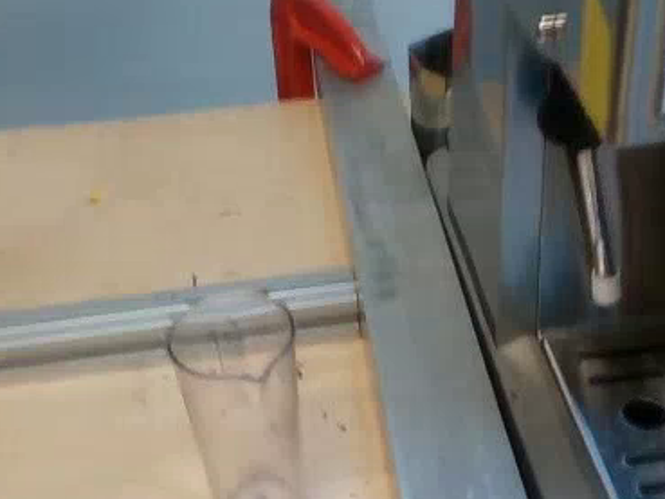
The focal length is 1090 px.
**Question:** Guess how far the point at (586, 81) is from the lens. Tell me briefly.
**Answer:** Maybe 331 millimeters.

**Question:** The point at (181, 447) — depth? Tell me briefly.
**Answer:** The point at (181, 447) sits about 530 millimeters away.

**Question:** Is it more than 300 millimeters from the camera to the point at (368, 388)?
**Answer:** Yep

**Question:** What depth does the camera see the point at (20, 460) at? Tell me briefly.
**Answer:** The camera is 531 millimeters from the point at (20, 460).

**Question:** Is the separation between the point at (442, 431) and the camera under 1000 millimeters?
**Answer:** Yep

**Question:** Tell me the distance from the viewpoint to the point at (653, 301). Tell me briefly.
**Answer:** I'd say 496 millimeters.

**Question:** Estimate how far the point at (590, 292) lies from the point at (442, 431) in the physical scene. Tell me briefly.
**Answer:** Roughly 95 millimeters.

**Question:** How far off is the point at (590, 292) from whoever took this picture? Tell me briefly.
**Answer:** Somewhere near 491 millimeters.

